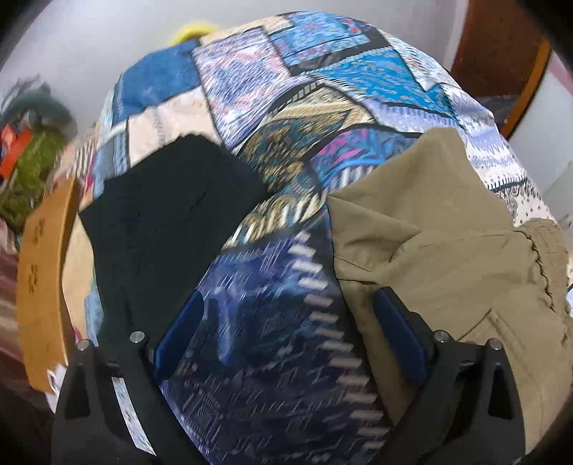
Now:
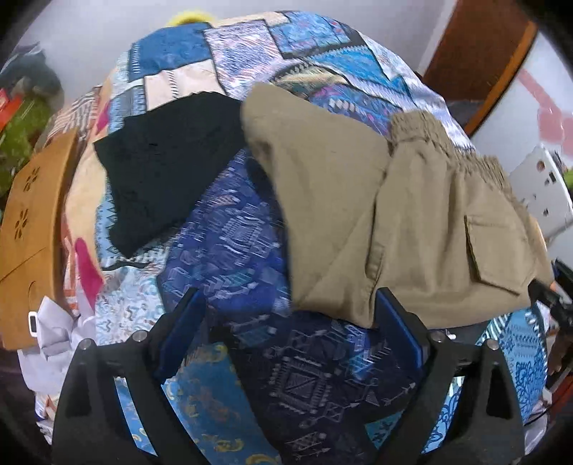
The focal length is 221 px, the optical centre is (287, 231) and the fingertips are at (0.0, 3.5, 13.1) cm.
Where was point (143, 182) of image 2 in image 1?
[126, 272]
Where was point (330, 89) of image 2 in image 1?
[344, 142]
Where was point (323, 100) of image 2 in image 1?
[333, 171]
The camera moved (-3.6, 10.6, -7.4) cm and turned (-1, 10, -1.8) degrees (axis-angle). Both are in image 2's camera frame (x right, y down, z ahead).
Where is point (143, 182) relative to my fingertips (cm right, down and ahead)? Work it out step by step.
In image 1: (126, 272)
Lens distortion: too large to triangulate
Depth ≈ 24.3 cm
Right of the camera ≈ -19.1 cm
Down from the camera ≈ -6.5 cm
From the fingertips = (right, down, depth) - fingertips = (-19.1, -6.5, 24.3) - (0.0, 3.5, 13.1) = (-19.1, -10.0, 11.2) cm
Would closing now pinch that exact spot? no
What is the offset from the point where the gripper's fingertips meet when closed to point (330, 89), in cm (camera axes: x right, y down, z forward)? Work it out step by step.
In image 1: (344, 142)
Lens distortion: too large to triangulate
Depth ≈ 22.5 cm
Right of the camera ≈ 5.2 cm
Down from the camera ≈ -17.3 cm
From the fingertips = (right, down, depth) - fingertips = (5.2, -17.3, 22.5) - (0.0, 3.5, 13.1) = (5.2, -20.8, 9.4) cm
Would closing now pinch that exact spot? no
